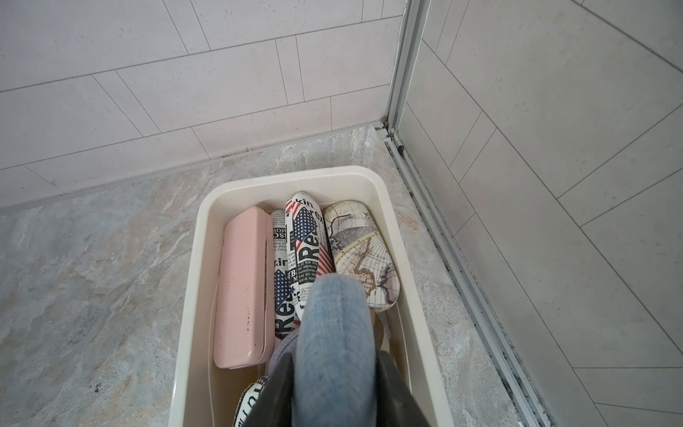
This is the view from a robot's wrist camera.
What's the distance to the cream storage box seen at column 295, row 176 from the camera position? Answer: 31.5 centimeters
Distance of the spot at pixel column 124, row 262 relative to the spot at pixel column 85, row 35? Answer: 34.9 centimeters
Tell me which of the spot at pixel column 125, row 353 and the spot at pixel column 91, row 247 sits nearer to the lens. Answer: the spot at pixel column 125, row 353
Measure how far the spot at pixel column 125, row 353 and the cream storage box seen at column 295, row 176 are from each other. Answer: 39.2 centimeters
State how much farther from the camera the spot at pixel column 127, row 315 is than the spot at pixel column 503, row 195. Answer: 6.5 centimeters
In three-dimensional space, how far apart are the spot at pixel column 127, row 315 and the spot at pixel column 270, row 337? Answer: 34.7 centimeters
I want to know how far the spot at pixel column 503, row 195 is from the spot at pixel column 91, row 247. Answer: 75.5 centimeters
